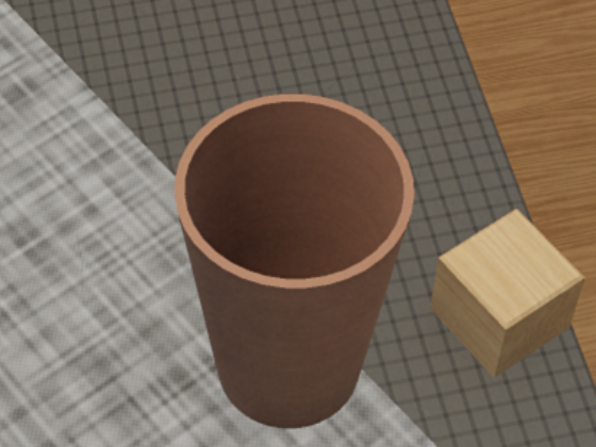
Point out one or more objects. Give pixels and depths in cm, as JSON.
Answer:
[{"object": "cup", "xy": [292, 222], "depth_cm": 56.0}, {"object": "cube", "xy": [505, 292], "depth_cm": 56.3}]

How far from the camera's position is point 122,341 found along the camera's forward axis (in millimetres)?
590

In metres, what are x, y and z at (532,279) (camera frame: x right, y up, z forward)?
(0.081, -0.019, 0.566)

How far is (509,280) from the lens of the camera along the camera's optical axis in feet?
1.856

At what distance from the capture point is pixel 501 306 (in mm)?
560

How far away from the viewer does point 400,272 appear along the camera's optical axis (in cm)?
61.0

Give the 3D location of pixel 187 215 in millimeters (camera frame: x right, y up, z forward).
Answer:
(-33, 2, 490)

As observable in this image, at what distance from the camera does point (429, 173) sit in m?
0.637

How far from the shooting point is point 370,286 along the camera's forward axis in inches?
19.49

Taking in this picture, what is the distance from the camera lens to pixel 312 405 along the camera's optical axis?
55.6 centimetres

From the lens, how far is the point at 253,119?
51.8 cm
